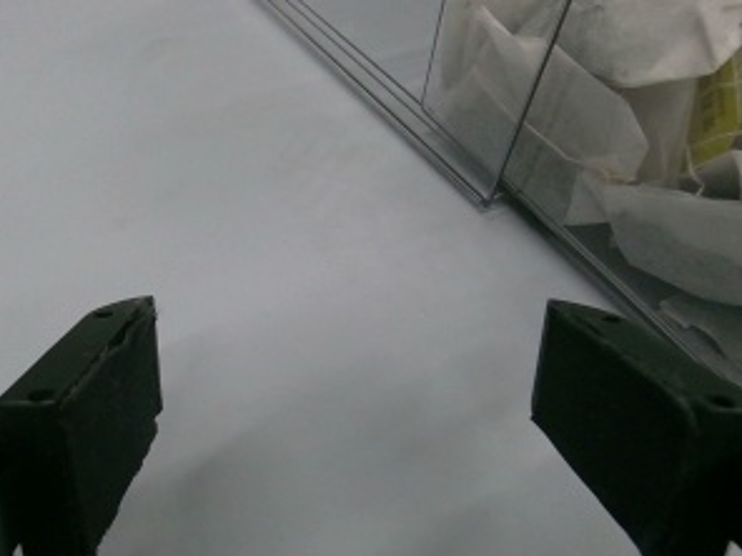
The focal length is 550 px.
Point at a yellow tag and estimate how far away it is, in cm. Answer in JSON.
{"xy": [715, 111], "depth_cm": 10.8}
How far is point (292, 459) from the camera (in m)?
0.118
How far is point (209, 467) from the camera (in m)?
0.117
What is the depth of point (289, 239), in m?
0.156
